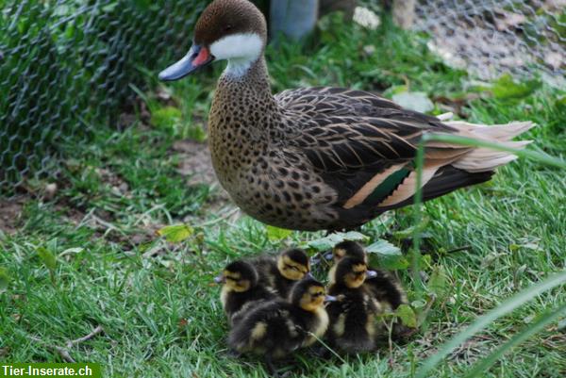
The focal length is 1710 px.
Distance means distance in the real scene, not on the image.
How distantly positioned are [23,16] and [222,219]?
158 cm

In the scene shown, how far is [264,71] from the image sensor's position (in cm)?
752

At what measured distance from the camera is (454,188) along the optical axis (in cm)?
746

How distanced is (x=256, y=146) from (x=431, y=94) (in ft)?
11.5

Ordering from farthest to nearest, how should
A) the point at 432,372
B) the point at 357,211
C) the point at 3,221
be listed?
the point at 3,221, the point at 357,211, the point at 432,372

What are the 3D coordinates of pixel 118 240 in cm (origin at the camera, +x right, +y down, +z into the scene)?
(-84, 27, 874)

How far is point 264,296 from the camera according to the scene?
6719mm

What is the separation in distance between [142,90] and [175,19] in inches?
20.2

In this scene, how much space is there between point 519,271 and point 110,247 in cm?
222

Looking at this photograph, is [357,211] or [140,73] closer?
[357,211]

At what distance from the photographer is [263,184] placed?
7098mm

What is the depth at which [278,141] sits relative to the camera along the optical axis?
7270 mm

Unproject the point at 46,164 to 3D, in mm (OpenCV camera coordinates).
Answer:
(-1326, -138, 9570)

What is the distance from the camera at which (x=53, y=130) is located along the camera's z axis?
972 centimetres

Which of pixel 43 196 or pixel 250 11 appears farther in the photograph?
pixel 43 196

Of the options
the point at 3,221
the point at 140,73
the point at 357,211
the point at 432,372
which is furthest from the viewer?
the point at 140,73

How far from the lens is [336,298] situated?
6.51 m

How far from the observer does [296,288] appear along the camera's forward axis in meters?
6.36

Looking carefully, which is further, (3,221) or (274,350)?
(3,221)

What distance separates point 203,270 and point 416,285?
314cm

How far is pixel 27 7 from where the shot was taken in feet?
30.2

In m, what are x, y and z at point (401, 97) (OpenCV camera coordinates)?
(0.67, -0.52, 9.72)

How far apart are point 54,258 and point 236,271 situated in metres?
1.00
